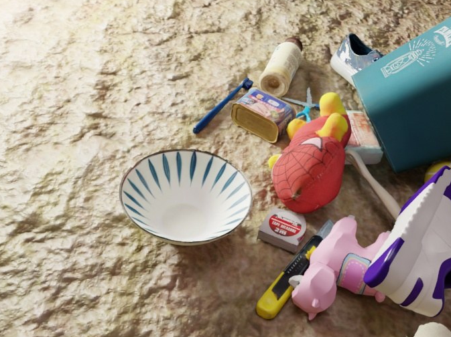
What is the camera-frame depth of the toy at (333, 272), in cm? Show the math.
Edge pixels: (294, 303), (389, 232)
True size parallel to the image plane ≈ 15.9 cm
Apparent size = √((389 − 294)² + (303 − 232)²) = 119 px
Focal length ≈ 610 px
Depth = focal length × true size / apparent size = 610 × 15.9 / 119 = 81.5 cm
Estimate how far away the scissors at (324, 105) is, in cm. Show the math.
Edge pixels: (281, 98), (346, 113)
True size parallel to the image plane ≈ 12.4 cm
Apparent size = √((346 − 281)² + (113 − 98)²) = 67 px
Depth = focal length × true size / apparent size = 610 × 12.4 / 67 = 112.9 cm
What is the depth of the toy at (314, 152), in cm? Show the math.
Edge pixels: (326, 92), (303, 213)
True size parallel to the image plane ≈ 19.0 cm
Apparent size = √((326 − 303)² + (213 − 92)²) = 123 px
Depth = focal length × true size / apparent size = 610 × 19.0 / 123 = 94.2 cm
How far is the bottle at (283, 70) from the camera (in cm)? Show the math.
Edge pixels: (297, 37), (268, 93)
True size parallel to the image plane ≈ 12.1 cm
Apparent size = √((297 − 268)² + (93 − 37)²) = 63 px
Depth = focal length × true size / apparent size = 610 × 12.1 / 63 = 117.2 cm
